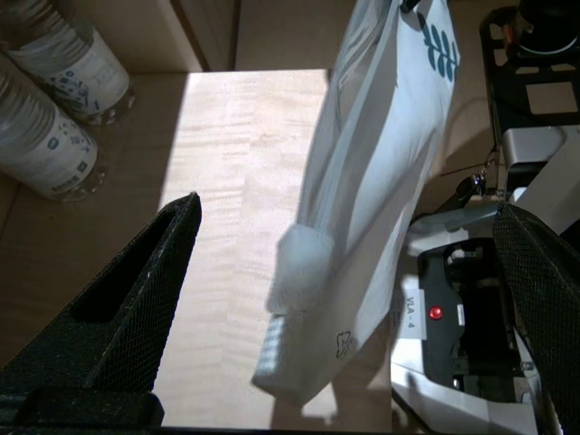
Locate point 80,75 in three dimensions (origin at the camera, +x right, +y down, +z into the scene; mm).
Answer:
(-180, -123, 353)

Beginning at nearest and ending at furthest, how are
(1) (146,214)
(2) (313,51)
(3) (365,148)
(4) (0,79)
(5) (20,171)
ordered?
1. (3) (365,148)
2. (4) (0,79)
3. (5) (20,171)
4. (1) (146,214)
5. (2) (313,51)

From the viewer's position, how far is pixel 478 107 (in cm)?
123.4

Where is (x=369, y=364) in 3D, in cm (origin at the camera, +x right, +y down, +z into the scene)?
(6.0, 11.0, 29.1)

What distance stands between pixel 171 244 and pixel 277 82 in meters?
0.34

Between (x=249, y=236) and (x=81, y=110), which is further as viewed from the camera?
(x=81, y=110)

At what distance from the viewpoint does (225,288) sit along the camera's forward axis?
32.9 cm

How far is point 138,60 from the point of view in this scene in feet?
1.36

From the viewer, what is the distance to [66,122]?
33.4 centimetres

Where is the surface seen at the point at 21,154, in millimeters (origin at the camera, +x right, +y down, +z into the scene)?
(-201, -47, 308)

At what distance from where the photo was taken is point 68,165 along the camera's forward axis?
1.123 ft

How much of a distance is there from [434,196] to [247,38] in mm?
866

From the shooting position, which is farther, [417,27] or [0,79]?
[0,79]

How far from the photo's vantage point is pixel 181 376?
1.006ft

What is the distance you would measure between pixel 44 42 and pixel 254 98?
176 mm

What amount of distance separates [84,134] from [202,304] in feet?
0.61

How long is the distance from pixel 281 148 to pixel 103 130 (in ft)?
0.61

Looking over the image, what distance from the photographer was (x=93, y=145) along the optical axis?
1.217ft

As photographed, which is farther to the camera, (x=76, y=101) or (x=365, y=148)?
(x=76, y=101)

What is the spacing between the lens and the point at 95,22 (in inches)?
14.57

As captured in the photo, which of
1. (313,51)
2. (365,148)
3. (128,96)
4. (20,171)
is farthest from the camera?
(313,51)

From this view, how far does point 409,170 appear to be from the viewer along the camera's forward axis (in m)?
0.13

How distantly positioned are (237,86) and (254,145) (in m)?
0.08
